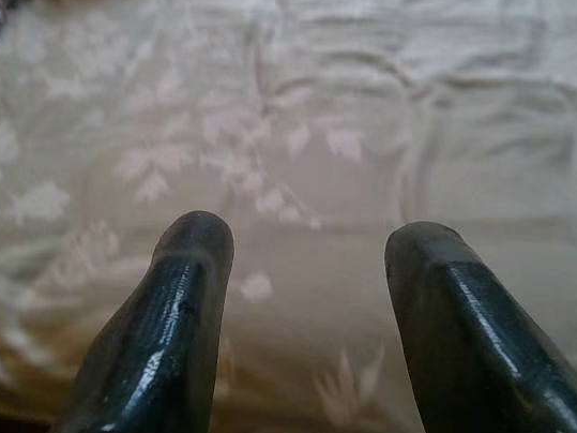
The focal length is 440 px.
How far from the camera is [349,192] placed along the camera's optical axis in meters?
0.360

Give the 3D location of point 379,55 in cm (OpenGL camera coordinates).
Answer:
(9.3, 16.6, -44.8)

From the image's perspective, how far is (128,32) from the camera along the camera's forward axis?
1.664ft

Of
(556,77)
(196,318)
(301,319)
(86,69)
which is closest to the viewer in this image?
(196,318)

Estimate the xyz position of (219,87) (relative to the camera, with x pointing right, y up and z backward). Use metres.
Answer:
(-0.072, 0.133, -0.444)

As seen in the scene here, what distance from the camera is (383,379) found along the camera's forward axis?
29.5cm

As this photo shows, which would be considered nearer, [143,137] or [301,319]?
[301,319]

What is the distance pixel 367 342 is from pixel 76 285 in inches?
9.08

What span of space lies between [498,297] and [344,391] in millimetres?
256

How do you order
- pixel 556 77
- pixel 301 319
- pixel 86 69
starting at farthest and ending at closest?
1. pixel 86 69
2. pixel 556 77
3. pixel 301 319

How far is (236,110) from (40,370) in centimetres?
28.2

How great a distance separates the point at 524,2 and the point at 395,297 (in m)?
0.508

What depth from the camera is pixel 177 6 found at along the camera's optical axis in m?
0.527

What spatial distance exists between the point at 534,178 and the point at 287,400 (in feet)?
0.853

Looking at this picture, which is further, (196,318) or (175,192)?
(175,192)

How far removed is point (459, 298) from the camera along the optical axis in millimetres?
68

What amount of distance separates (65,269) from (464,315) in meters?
0.353

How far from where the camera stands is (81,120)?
0.434 metres

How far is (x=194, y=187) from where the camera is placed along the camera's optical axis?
37.8 centimetres

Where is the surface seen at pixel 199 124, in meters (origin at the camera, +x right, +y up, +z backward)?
(-0.087, 0.089, -0.418)

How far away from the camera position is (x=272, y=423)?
32.9cm

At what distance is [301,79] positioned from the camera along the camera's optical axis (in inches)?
17.28
